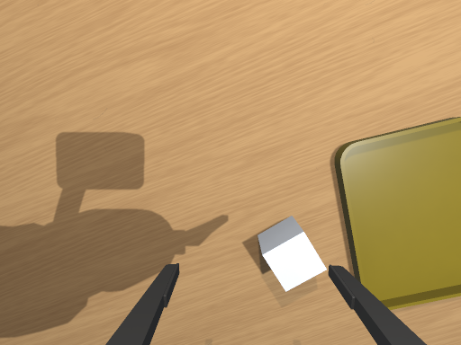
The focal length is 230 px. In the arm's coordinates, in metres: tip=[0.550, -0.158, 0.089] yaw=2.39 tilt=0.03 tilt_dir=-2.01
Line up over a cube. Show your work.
Cube: at (290, 253)
Going straight down, the gripper lands at: (242, 196)
Error right in the image ≈ 0.039 m
Error up in the image ≈ -0.039 m
Image right, in the arm's axes = (cos(yaw), sin(yaw)) = (cos(2.39), sin(2.39)) = (-0.731, 0.683)
Image up, in the arm's axes = (-sin(yaw), cos(yaw)) = (-0.683, -0.731)
Move = error right · image right + error up · image up = 0.039 · (-0.731, 0.683) + (-0.039) · (-0.683, -0.731) = (-0.002, 0.055) m
Target = tip + move = (0.550, -0.158) + (-0.002, 0.055) = (0.548, -0.103) m
Length of the move = √((-0.002)² + 0.055²) = 0.055 m
Already lined up (within 0.02 m)? 0.055 ≥ 0.02, so no
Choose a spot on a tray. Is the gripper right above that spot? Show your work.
Tray: at (404, 212)
Going straight down, the gripper lands at: (242, 196)
Error right in the image ≈ 0.157 m
Error up in the image ≈ -0.013 m
Image right, in the arm's axes = (cos(yaw), sin(yaw)) = (cos(2.39), sin(2.39)) = (-0.731, 0.683)
Image up, in the arm's axes = (-sin(yaw), cos(yaw)) = (-0.683, -0.731)
Move = error right · image right + error up · image up = 0.157 · (-0.731, 0.683) + (-0.013) · (-0.683, -0.731) = (-0.106, 0.117) m
Target = tip + move = (0.550, -0.158) + (-0.106, 0.117) = (0.444, -0.041) m
Length of the move = √((-0.106)² + 0.117²) = 0.158 m
Lined up (within 0.02 m)? 0.158 ≥ 0.02, so no
